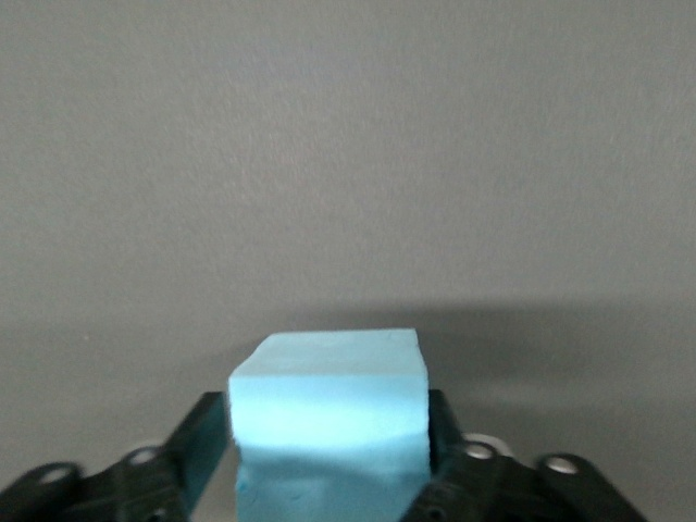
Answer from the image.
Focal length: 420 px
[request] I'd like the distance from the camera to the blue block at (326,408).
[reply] Around 12.0 cm.
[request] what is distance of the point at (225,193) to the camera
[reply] Roughly 18.1 cm.
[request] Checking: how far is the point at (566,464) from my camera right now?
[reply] Depth: 10.1 cm.
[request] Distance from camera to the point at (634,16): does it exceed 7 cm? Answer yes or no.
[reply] yes
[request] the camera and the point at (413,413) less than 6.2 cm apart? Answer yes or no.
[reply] no
